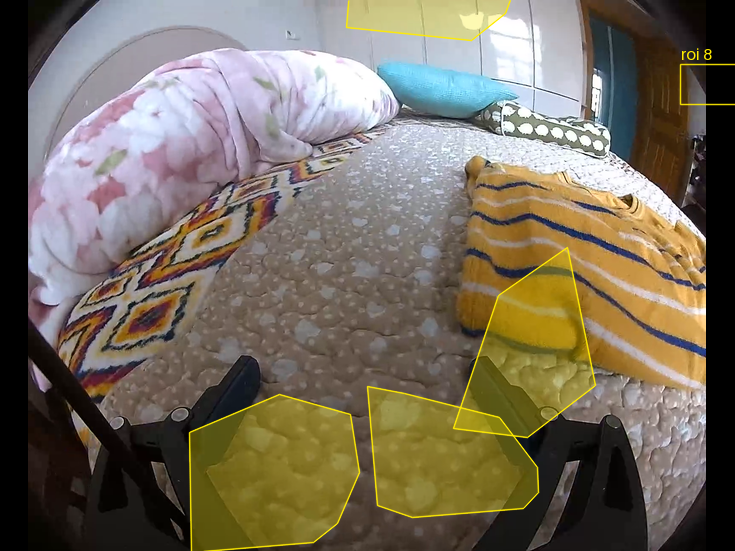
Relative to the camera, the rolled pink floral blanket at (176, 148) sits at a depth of 0.235 metres.
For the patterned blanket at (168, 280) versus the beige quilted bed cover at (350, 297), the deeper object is the patterned blanket.
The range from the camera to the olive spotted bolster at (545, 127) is 0.478 metres.
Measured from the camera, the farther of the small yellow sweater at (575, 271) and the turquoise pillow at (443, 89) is the turquoise pillow.
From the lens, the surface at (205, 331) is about 0.133 metres away.
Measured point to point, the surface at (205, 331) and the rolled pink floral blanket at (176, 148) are 0.269 metres apart.
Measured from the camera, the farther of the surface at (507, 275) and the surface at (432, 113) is the surface at (432, 113).
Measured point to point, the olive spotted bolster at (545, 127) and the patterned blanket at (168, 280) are 0.835 metres apart.
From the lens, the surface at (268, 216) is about 0.251 metres away.
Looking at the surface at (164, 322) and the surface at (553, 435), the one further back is the surface at (164, 322).
